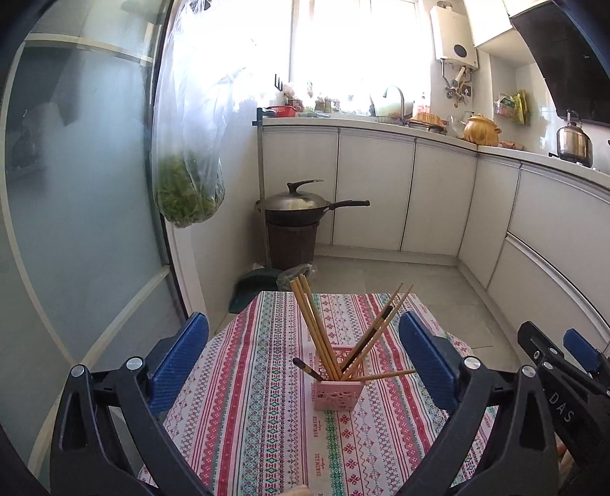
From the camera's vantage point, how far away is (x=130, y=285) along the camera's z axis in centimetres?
28.3

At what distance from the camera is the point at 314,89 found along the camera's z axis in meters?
1.484

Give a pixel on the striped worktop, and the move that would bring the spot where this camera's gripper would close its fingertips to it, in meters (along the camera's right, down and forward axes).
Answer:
[244, 419], offset (-0.099, 0.243, 0.170)

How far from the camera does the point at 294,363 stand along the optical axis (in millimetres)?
235

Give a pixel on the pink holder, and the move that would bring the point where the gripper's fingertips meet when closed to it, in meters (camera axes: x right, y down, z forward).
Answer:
(337, 393), offset (0.048, 0.178, 0.167)

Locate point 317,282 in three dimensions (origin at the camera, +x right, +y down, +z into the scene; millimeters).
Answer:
(62, 166, 1154)

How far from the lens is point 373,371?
15.71 inches

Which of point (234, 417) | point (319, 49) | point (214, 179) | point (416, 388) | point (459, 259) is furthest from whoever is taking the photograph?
point (319, 49)

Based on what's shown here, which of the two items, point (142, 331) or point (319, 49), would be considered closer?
point (142, 331)

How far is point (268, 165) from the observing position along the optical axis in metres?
1.170

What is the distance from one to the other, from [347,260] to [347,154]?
0.590m

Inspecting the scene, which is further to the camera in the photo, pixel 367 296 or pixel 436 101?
pixel 436 101

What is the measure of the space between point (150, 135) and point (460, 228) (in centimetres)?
147.2

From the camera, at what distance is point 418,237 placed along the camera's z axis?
4.074ft

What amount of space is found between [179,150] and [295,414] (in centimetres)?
41.4

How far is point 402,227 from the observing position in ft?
4.035

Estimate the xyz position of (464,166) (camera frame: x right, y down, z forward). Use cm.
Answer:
(87.9, -45.6, 102.0)

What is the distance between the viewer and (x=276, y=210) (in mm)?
944

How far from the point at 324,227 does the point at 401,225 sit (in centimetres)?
43.3
